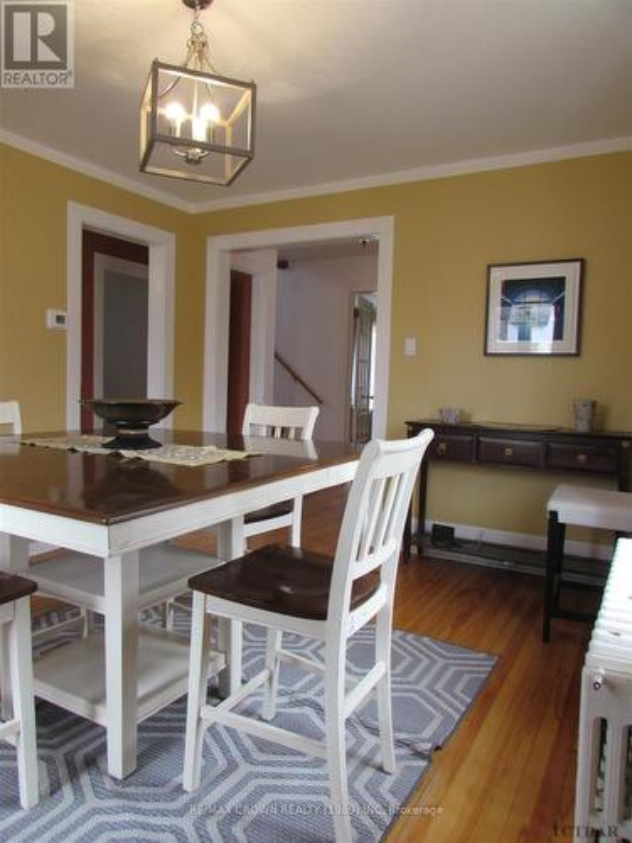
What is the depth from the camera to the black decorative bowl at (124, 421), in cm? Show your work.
Edges: (80, 403), (181, 403)
Actual size across the line of sight ≈ 33.3 cm
Size in the image = 181 − 80 = 101 px
Focal length ≈ 560 px
Depth = focal length × actual size / size in the image = 560 × 33.3 / 101 = 184.6 cm
